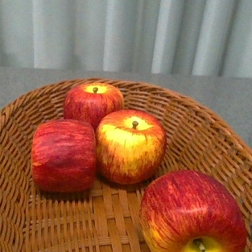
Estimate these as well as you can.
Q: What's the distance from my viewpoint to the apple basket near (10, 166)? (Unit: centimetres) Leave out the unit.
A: 29.5
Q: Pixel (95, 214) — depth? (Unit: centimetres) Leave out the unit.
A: 28.8
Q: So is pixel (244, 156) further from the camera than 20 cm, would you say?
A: yes
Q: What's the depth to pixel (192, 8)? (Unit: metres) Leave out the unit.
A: 0.646
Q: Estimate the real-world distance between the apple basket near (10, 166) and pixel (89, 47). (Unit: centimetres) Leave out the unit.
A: 42.7
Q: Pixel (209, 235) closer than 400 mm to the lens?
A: yes
